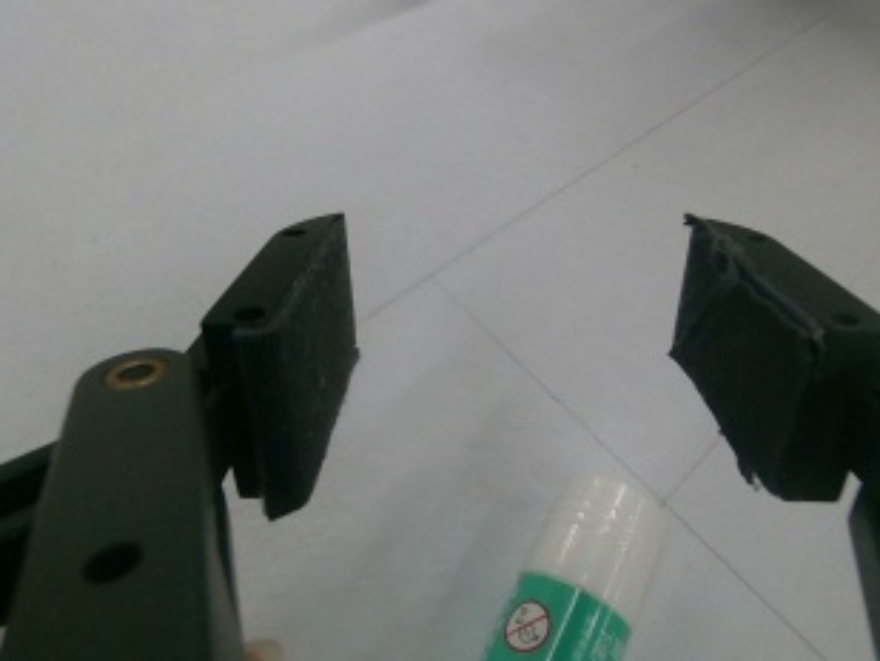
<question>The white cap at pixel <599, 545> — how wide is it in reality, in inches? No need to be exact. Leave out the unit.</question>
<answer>1</answer>
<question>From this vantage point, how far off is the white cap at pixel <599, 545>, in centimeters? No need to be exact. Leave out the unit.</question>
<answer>13</answer>
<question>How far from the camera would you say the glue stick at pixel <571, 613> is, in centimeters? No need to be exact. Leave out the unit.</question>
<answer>12</answer>
